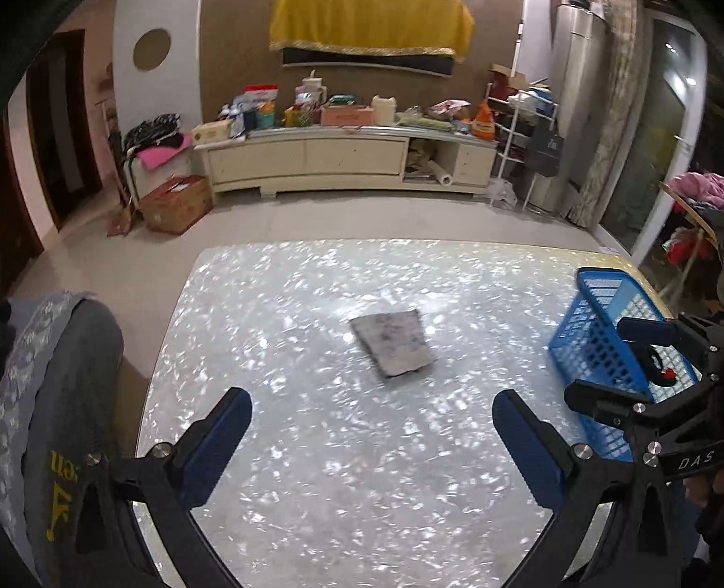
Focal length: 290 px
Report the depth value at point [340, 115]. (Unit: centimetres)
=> Approximately 124.7 cm.
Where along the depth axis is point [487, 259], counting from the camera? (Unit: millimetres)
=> 504 mm, roughly.
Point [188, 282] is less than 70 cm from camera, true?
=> yes
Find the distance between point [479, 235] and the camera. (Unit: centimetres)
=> It's roughly 140.8 cm from the lens.
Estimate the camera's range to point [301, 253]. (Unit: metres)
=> Somewhere near 0.473 m.
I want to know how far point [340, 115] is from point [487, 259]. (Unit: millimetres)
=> Looks like 1181 mm.
